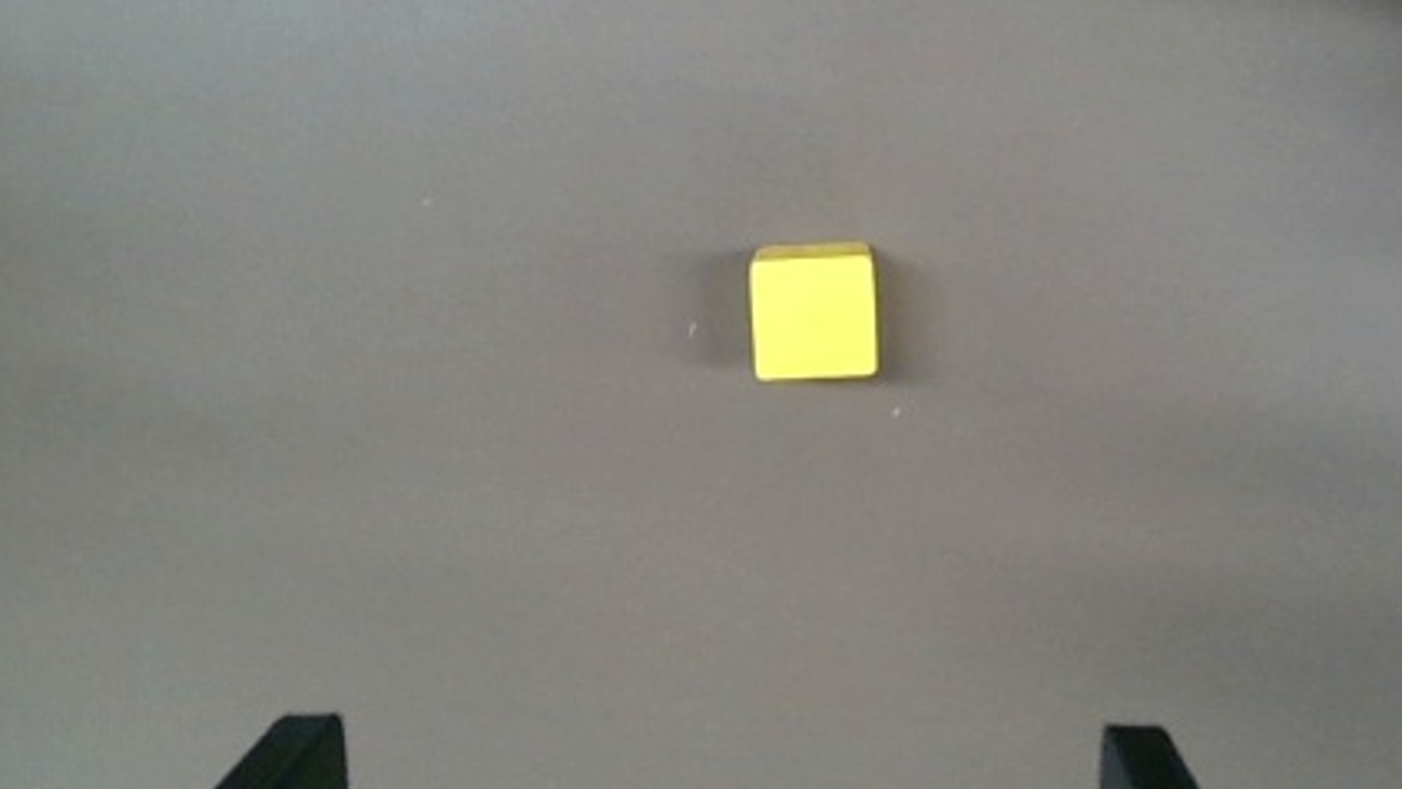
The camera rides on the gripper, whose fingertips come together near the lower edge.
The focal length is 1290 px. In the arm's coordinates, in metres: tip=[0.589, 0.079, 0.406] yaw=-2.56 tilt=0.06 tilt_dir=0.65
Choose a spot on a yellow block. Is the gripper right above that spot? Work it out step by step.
Yellow block: at (817, 293)
Where the gripper would land: (839, 330)
Offset right in the image: about -0.009 m
Offset up in the image: about 0.014 m
Image right, in the arm's axes = (cos(yaw), sin(yaw)) = (cos(-2.56), sin(-2.56)) = (-0.836, -0.549)
Image up, in the arm's axes = (-sin(yaw), cos(yaw)) = (0.549, -0.836)
Move = offset right * image right + offset up * image up = -0.009 * (-0.836, -0.549) + 0.014 * (0.549, -0.836) = (0.015, -0.007) m
Target = tip + move = (0.589, 0.079) + (0.015, -0.007) = (0.604, 0.072) m
Length of the move = sqrt(0.015^2 + (-0.007)^2) = 0.017 m
Lined up (within 0.02 m)? 0.017 < 0.02, so yes
